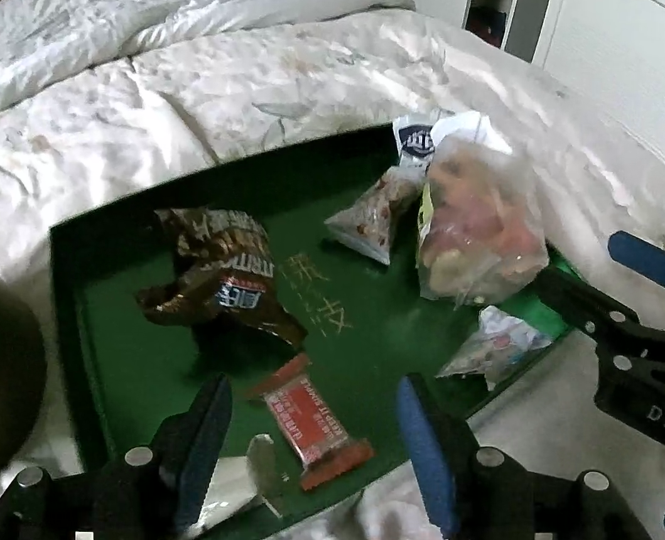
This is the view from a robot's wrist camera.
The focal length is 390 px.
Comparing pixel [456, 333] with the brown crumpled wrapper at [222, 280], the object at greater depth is pixel [456, 333].
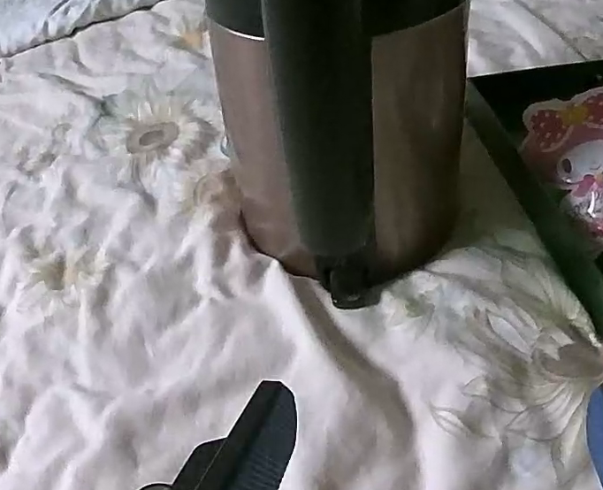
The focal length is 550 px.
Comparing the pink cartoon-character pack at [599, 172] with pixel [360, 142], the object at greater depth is the pink cartoon-character pack at [599, 172].
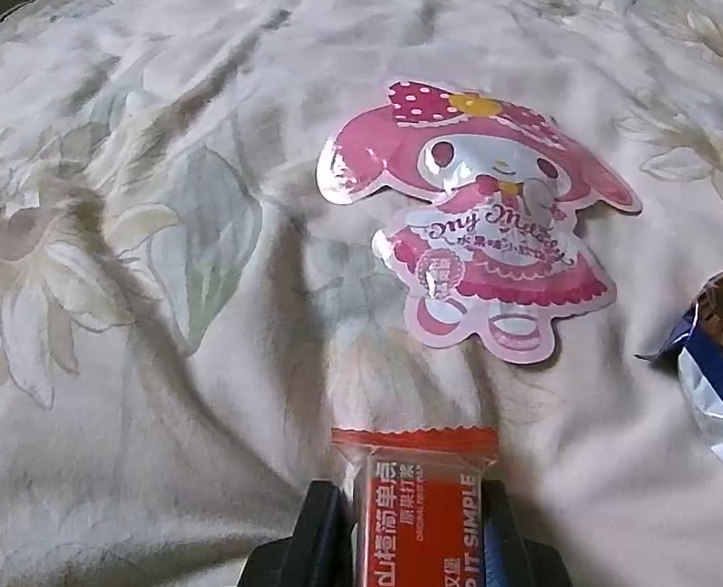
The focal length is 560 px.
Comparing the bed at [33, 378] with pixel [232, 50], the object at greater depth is pixel [232, 50].
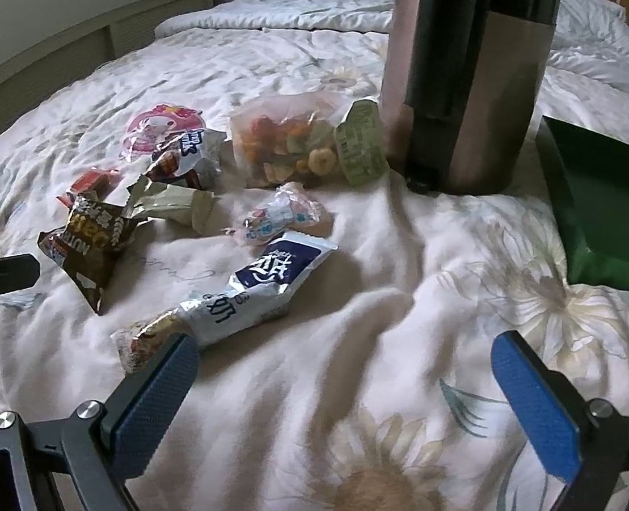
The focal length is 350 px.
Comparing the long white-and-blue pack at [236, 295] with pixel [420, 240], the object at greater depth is pixel [420, 240].
